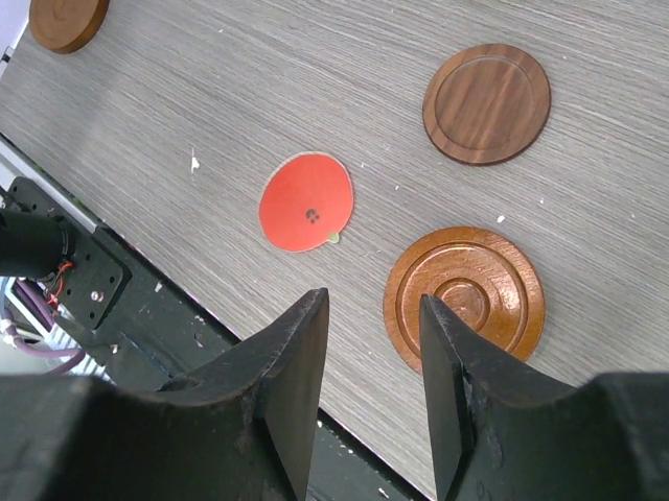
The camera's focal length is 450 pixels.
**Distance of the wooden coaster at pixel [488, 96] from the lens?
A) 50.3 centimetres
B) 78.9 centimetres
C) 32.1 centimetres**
C

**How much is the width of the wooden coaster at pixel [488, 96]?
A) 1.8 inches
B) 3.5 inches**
B

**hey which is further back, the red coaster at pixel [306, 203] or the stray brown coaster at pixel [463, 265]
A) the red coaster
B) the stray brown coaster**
A

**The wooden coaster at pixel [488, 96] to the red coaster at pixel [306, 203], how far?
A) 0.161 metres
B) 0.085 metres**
A

